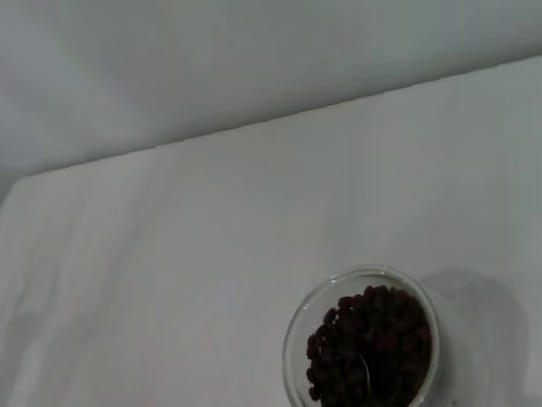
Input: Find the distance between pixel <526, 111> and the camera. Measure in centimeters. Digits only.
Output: 35.9
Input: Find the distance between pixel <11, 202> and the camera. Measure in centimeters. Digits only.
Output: 86.7
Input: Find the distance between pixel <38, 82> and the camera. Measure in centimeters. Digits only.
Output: 59.8
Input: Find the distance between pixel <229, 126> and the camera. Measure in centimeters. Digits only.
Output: 58.4
